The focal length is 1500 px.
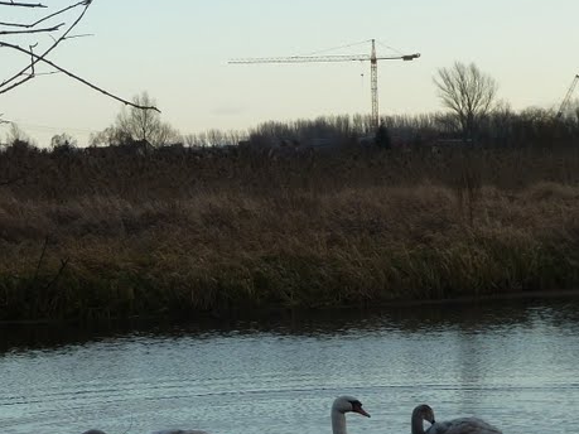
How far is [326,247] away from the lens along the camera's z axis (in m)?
23.2

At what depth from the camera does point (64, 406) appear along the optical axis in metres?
14.0

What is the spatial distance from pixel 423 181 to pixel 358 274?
10.9 metres

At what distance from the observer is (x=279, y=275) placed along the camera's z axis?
22.5 m

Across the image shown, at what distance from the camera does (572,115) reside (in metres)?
61.9

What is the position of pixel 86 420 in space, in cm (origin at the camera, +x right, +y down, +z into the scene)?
(-182, 183, 1335)

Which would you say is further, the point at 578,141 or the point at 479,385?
the point at 578,141

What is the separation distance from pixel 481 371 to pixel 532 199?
1402 cm

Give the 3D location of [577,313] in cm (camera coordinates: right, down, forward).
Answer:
(389, 131, 2028)

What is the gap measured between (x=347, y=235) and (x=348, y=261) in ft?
7.82

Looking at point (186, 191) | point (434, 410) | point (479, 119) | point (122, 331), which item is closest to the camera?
point (434, 410)

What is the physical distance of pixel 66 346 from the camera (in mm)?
18404

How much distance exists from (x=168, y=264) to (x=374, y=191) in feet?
23.9

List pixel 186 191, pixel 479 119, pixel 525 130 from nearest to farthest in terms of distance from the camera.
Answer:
pixel 186 191 < pixel 525 130 < pixel 479 119

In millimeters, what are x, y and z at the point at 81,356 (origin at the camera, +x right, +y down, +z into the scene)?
(-2445, 1638, 17502)

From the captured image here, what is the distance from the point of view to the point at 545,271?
23822 millimetres

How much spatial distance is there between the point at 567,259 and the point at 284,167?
1370cm

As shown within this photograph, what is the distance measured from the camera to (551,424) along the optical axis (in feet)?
40.4

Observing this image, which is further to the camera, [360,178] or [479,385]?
[360,178]

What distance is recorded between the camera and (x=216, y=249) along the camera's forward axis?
78.1ft

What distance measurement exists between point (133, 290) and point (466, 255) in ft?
17.2

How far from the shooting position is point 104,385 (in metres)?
15.3

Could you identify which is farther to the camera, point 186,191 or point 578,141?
point 578,141
